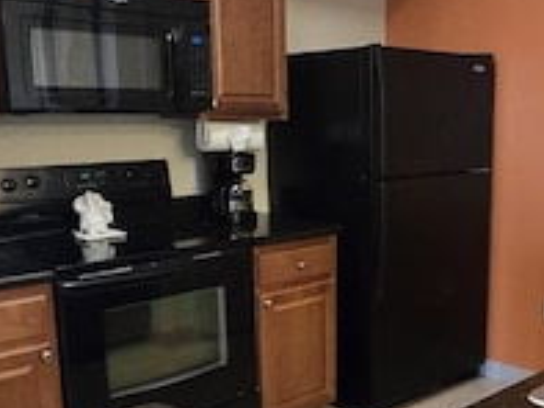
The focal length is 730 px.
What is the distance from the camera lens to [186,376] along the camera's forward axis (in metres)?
2.47

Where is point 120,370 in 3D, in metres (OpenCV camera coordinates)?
(-0.46, 0.53, 2.32)

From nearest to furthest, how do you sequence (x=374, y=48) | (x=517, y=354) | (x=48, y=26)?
(x=48, y=26), (x=374, y=48), (x=517, y=354)

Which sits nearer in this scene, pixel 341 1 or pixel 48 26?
pixel 48 26

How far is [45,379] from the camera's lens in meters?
2.17

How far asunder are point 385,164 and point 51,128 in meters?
1.22

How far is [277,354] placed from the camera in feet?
9.02

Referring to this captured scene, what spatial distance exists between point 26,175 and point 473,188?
1815 mm

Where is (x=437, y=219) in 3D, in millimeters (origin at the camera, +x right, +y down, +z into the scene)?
(721, 67, 3044)

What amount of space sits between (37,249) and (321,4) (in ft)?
5.70

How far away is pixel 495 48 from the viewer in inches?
127

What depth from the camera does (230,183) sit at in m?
3.06

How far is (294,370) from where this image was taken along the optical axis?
281cm

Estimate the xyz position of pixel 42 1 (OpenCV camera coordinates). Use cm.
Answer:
(-65, -59, 231)

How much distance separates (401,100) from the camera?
2834mm

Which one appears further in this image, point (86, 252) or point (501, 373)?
point (501, 373)

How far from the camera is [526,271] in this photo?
10.6 ft

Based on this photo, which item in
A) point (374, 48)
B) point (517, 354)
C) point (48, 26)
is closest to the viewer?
point (48, 26)

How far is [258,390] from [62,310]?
849mm

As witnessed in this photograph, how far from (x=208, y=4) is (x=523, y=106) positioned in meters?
1.44

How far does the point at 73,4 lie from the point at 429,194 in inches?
59.3

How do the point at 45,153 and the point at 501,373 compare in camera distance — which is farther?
the point at 501,373

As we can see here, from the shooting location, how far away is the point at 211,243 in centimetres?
249
